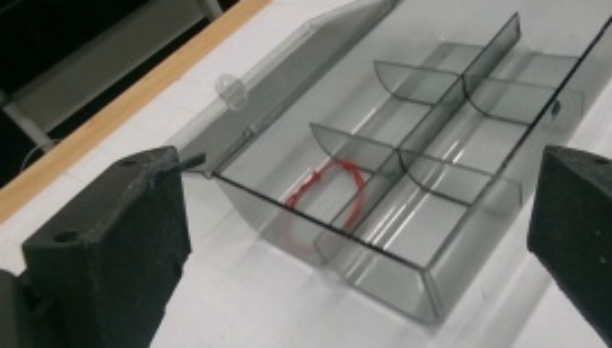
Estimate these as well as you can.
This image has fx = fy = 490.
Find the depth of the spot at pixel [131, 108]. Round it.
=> 0.47 meters
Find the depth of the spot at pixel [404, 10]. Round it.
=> 0.30 meters
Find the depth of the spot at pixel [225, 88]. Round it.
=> 0.38 meters
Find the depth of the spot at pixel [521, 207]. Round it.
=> 0.21 meters
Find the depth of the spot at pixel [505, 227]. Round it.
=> 0.20 meters
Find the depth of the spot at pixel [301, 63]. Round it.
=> 0.37 meters
